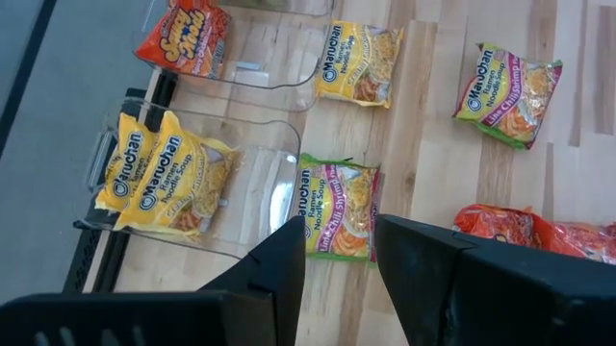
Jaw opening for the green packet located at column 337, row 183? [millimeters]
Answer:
About 108 millimeters, judging by the image.
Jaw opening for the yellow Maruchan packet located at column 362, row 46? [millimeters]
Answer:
About 103 millimeters, judging by the image.
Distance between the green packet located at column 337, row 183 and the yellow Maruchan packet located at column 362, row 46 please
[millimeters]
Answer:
Estimated: 208 millimeters.
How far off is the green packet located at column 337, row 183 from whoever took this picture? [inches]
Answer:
It's roughly 16.8 inches from the lens.
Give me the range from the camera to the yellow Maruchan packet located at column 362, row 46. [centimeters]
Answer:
That's 46.0 centimeters.
